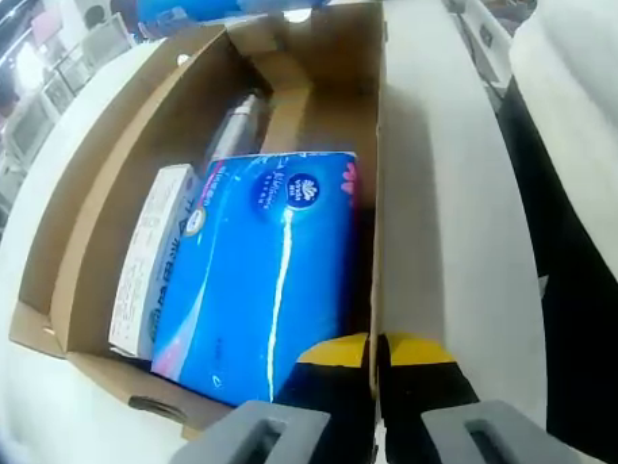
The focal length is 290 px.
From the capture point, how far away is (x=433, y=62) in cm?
25.3

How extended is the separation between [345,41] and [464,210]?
17.4 cm

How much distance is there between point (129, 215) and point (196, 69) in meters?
0.127

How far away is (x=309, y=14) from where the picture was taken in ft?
0.631

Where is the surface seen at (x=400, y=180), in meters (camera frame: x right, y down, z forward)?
(0.065, -0.037, 0.194)

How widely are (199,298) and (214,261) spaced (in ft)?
0.062

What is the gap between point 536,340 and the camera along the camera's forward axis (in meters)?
0.121

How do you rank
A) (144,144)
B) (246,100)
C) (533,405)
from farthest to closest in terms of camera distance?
(246,100), (144,144), (533,405)

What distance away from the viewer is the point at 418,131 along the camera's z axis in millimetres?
212

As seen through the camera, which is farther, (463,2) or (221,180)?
(463,2)

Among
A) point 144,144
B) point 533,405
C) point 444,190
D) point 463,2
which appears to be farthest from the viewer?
point 463,2

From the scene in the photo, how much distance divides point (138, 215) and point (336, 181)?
0.124 m

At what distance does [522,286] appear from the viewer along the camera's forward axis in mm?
138

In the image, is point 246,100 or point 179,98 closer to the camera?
point 179,98

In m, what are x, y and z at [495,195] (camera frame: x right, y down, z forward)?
(0.130, -0.025, 0.169)

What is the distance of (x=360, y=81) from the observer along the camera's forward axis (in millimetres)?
241

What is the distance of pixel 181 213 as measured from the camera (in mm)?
157

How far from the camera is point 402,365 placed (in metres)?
0.078

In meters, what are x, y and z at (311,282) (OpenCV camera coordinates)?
(0.001, 0.021, 0.117)

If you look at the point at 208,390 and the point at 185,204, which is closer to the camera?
the point at 208,390

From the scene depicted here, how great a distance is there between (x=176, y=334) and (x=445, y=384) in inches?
4.58

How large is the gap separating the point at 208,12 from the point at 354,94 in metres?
0.190

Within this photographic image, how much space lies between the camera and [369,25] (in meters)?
0.188
